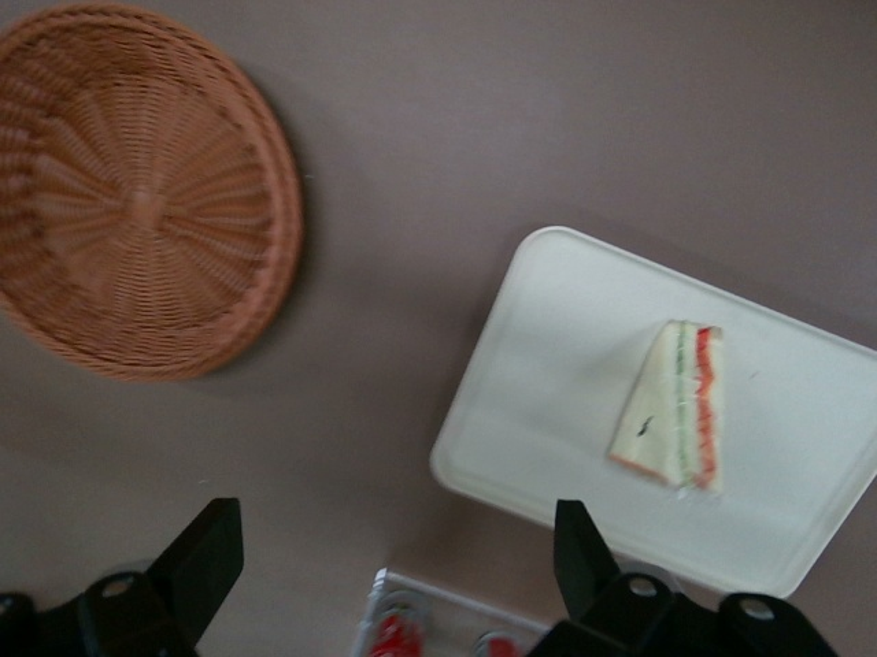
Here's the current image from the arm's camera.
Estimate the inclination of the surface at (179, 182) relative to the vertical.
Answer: around 88 degrees
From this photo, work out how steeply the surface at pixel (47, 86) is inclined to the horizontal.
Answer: around 57 degrees
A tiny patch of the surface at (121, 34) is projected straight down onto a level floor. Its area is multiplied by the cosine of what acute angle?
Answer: around 55 degrees
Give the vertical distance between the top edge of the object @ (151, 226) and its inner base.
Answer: around 4.3 cm
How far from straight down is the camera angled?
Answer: around 15 degrees
